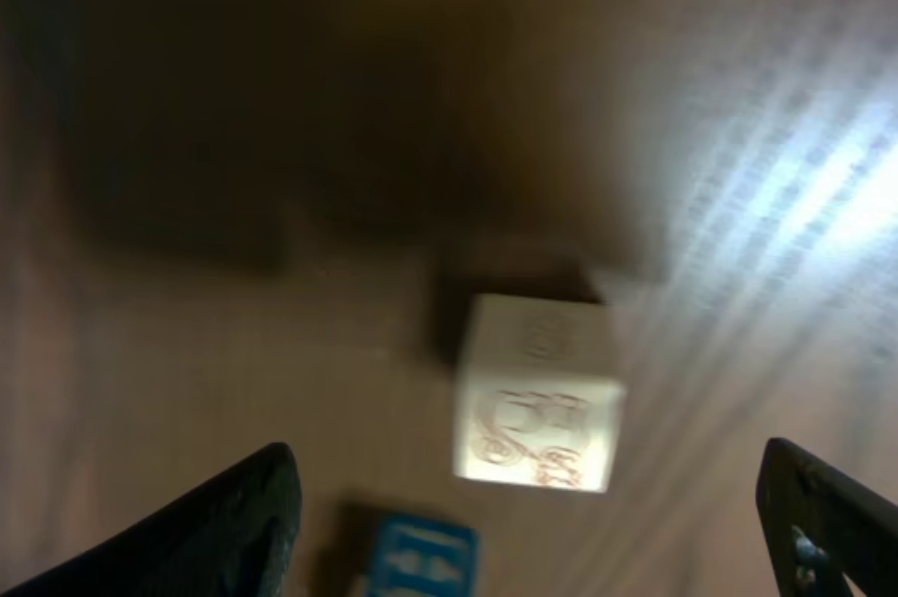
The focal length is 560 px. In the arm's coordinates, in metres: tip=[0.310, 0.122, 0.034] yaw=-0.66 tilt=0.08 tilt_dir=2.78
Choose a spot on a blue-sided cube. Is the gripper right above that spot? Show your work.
Blue-sided cube: pixel (426, 551)
Where the gripper would land: (524, 425)
Error right in the image ≈ -0.029 m
Error up in the image ≈ -0.064 m
Image right, in the arm's axes = (cos(yaw), sin(yaw)) = (cos(-0.66), sin(-0.66)) = (0.790, -0.613)
Image up, in the arm's axes = (-sin(yaw), cos(yaw)) = (0.613, 0.790)
Move = error right × image right + error up × image up = -0.029 × (0.790, -0.613) + (-0.064) × (0.613, 0.790) = (-0.062, -0.033) m
New position = tip + move = (0.310, 0.122) + (-0.062, -0.033) = (0.248, 0.089) m
Length of the move = √((-0.062)² + (-0.033)²) = 0.070 m
Lined up (within 0.02 m)? 0.070 ≥ 0.02, so no
